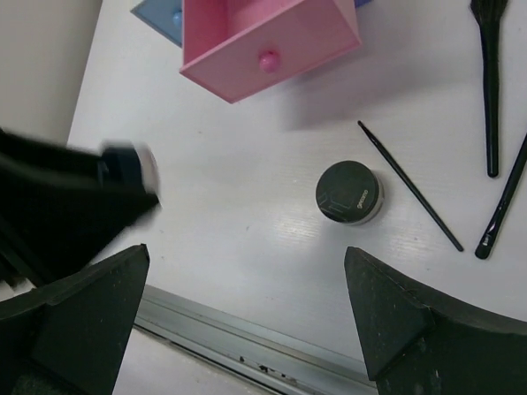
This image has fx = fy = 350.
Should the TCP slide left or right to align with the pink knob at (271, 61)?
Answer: From what I can see, right.
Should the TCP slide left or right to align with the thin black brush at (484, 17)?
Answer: From what I can see, right.
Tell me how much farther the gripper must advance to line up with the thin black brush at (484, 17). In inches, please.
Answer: 10.0 inches along the approach axis.
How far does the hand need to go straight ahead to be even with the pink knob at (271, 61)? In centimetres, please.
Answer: Roughly 20.8 centimetres ahead of the tips.
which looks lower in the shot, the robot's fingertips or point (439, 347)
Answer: In the shot, point (439, 347) appears lower than the robot's fingertips.
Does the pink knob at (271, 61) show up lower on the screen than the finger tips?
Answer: No.
